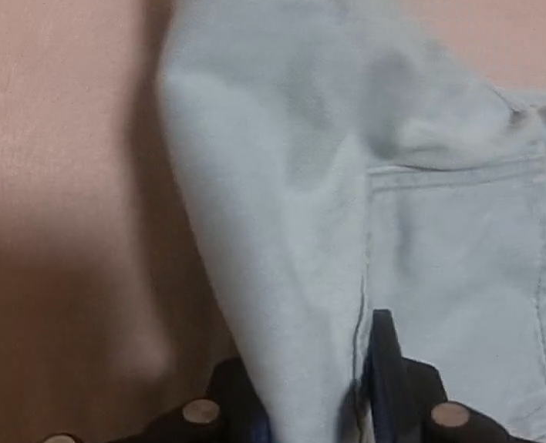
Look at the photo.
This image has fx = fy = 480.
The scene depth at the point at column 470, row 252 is 6.4 inches.
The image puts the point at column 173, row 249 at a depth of 5.1 inches.
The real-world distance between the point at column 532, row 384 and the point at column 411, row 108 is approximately 4.7 inches.
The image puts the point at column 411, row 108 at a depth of 6.2 inches.
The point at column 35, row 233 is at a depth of 4.5 inches.
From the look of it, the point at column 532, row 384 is 6.4 inches from the camera.
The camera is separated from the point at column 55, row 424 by 4.1 inches.
